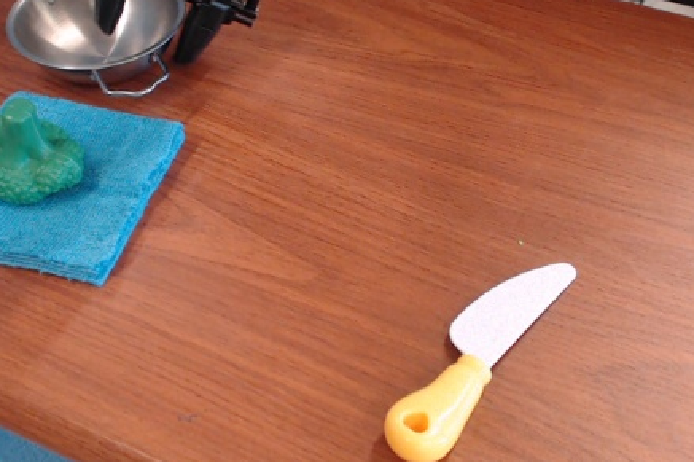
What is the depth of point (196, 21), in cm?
52.6
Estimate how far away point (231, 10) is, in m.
0.531
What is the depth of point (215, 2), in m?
0.518
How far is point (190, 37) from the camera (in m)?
0.535
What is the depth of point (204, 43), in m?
0.538
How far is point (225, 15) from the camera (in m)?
0.524
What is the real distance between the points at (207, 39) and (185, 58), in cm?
2.1
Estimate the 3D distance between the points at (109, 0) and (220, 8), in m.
0.060
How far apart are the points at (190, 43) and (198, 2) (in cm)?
2.7
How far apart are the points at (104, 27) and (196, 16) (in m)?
0.054
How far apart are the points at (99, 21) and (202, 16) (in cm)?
5.9
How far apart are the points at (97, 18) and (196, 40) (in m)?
0.054
